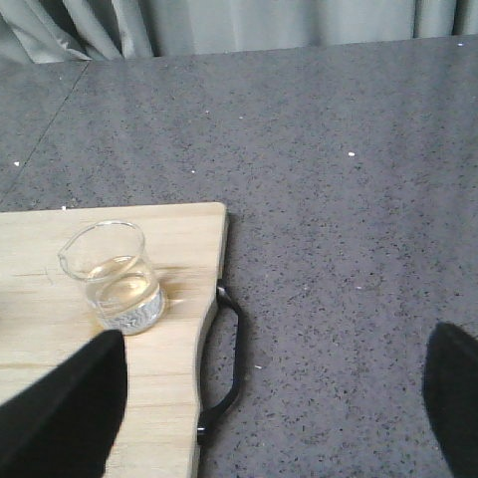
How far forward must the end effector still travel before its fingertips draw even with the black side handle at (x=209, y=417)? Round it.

12 cm

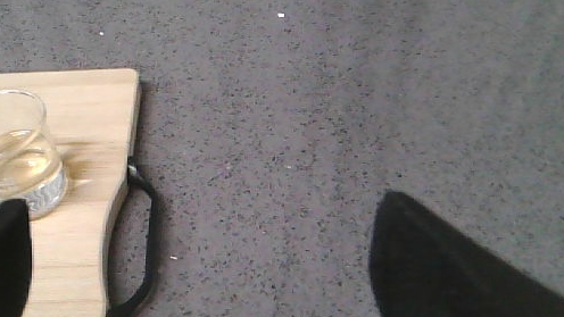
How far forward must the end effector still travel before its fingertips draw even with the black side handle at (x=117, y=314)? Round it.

12 cm

